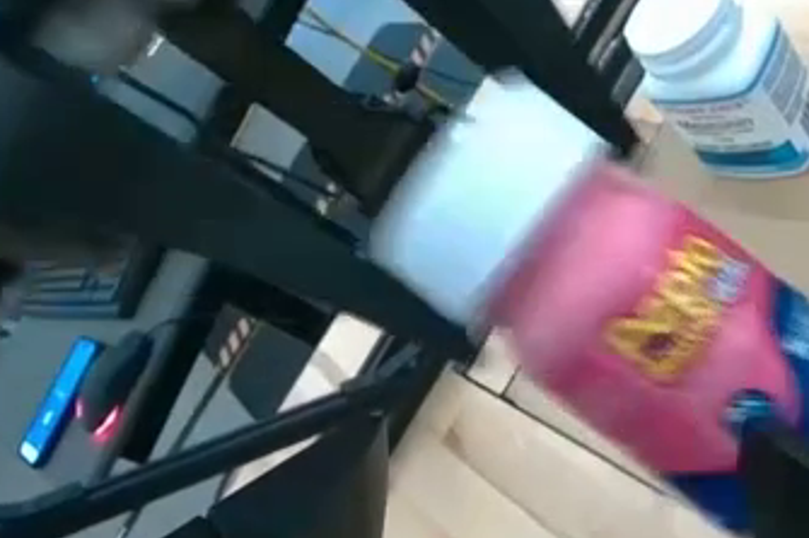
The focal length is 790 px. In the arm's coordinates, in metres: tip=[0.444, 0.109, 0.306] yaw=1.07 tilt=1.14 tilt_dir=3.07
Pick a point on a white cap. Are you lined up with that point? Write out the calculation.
White cap: pixel (508, 158)
Going straight down, the gripper lands at: (648, 486)
Error right in the image ≈ 0.009 m, ignoring height (the point only appears left of the landing spot because of the viewpoint)
Error up in the image ≈ 0.032 m
Image right, in the arm's axes = (cos(yaw), sin(yaw)) = (cos(1.07), sin(1.07)) = (0.480, 0.877)
Image up, in the arm's axes = (-sin(yaw), cos(yaw)) = (-0.877, 0.480)
Move = error right * image right + error up * image up = 0.009 * (0.480, 0.877) + 0.032 * (-0.877, 0.480) = (-0.024, 0.023) m
Goal = tip + move = (0.444, 0.109) + (-0.024, 0.023) = (0.420, 0.132) m
Length of the move = sqrt((-0.024)^2 + 0.023^2) = 0.033 m
Lined up (within 0.02 m)? 0.033 >= 0.02, so no
